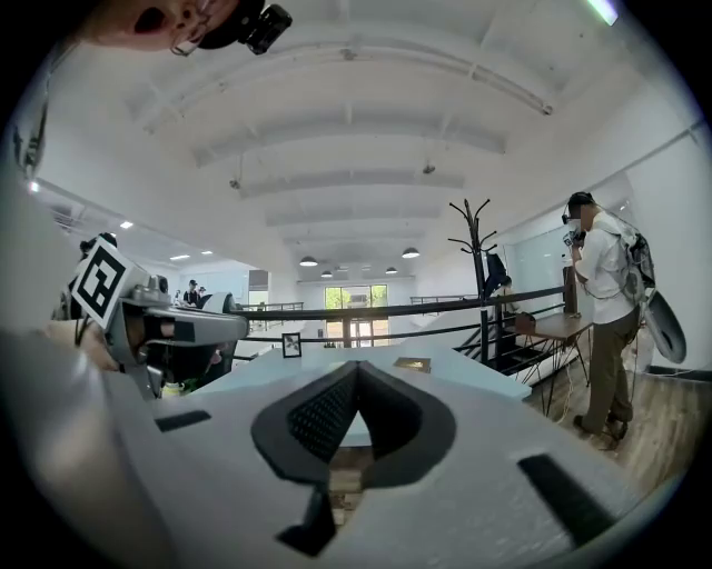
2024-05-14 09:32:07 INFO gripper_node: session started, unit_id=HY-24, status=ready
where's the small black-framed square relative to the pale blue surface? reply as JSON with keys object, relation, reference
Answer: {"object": "small black-framed square", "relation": "on", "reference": "pale blue surface"}
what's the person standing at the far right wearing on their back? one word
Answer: Backpack
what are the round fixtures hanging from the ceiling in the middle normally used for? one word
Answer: Lighting
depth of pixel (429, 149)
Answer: 2.50m.
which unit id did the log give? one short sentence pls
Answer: The unit id is HY-24.
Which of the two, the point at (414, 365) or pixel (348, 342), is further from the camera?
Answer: Pixel (348, 342).
